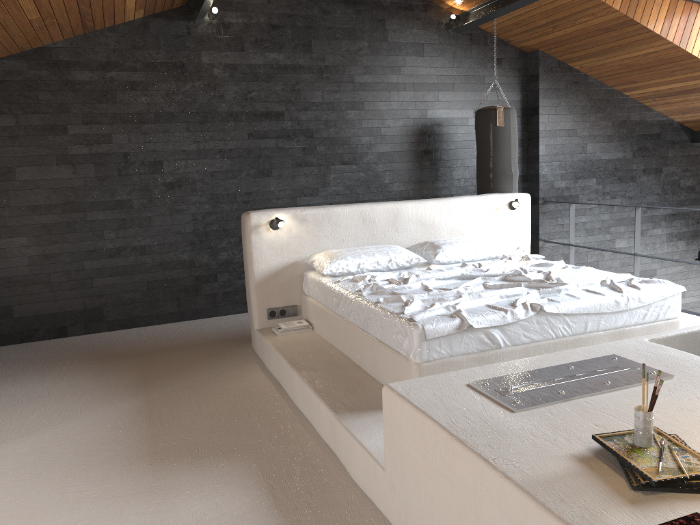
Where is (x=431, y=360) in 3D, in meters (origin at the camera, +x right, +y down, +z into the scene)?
(0.41, 0.50, 3.05)

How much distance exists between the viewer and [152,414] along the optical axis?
3.66 metres

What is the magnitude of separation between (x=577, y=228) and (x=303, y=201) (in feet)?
11.3

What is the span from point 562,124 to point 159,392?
18.0 feet

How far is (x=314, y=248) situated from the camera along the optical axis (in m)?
4.82

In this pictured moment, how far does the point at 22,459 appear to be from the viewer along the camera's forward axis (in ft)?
10.3

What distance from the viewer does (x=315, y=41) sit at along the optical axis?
6094 millimetres

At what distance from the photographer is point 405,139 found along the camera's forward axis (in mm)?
6611

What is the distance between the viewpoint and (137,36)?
5467 mm

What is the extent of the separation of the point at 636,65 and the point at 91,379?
615 cm

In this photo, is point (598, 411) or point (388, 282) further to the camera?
point (388, 282)

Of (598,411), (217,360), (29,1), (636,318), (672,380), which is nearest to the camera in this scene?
(598,411)

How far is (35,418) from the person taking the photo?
3.69 metres

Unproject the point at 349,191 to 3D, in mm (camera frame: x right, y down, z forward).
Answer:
(-4, -738, 6438)

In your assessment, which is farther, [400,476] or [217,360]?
[217,360]

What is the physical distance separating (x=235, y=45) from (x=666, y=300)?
4362 mm

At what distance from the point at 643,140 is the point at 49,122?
6706 mm

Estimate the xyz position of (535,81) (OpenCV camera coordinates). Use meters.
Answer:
(2.14, -2.07, 6.99)

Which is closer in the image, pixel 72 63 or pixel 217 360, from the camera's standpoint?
pixel 217 360

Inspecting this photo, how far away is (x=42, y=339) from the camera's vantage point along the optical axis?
548 centimetres

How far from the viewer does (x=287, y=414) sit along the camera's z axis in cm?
356

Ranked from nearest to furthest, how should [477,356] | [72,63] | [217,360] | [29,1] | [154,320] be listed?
[477,356]
[29,1]
[217,360]
[72,63]
[154,320]

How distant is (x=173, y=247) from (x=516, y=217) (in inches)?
127
